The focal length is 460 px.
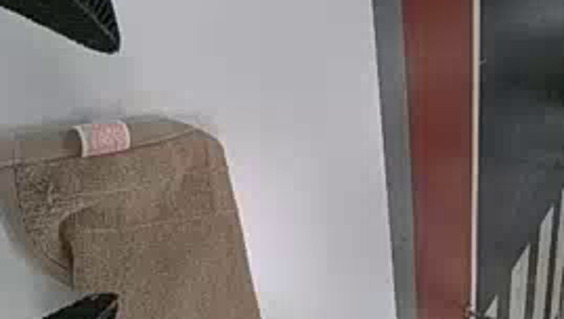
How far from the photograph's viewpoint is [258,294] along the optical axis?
38.7 centimetres

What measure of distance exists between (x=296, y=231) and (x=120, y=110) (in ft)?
0.656

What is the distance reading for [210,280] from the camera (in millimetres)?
317

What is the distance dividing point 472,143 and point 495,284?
1576mm

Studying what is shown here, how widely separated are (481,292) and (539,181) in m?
1.591

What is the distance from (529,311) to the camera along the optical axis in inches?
193.97

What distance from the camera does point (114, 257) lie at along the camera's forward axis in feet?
0.893

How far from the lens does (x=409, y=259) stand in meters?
2.451

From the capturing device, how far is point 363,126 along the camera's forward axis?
1.542 ft

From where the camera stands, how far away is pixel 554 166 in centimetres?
481.0

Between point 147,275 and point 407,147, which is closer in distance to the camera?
point 147,275

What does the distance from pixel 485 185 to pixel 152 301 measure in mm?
3326

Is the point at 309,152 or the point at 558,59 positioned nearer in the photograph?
the point at 309,152

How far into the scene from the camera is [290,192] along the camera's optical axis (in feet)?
1.313

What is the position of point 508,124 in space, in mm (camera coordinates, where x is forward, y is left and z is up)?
(3439, -1753, 267)

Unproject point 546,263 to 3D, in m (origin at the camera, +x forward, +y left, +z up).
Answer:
(5.202, -3.141, -1.236)

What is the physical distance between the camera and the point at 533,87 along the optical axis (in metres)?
3.808

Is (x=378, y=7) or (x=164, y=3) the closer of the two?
(x=164, y=3)

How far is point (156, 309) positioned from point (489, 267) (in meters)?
3.811

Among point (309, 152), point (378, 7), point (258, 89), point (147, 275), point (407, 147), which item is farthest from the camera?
point (407, 147)

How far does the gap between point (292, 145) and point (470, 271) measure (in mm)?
3278

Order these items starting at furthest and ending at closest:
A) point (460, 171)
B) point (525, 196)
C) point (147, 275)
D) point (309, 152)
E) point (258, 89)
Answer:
point (525, 196), point (460, 171), point (309, 152), point (258, 89), point (147, 275)

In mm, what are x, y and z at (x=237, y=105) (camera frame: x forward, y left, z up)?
(343, 33, 40)
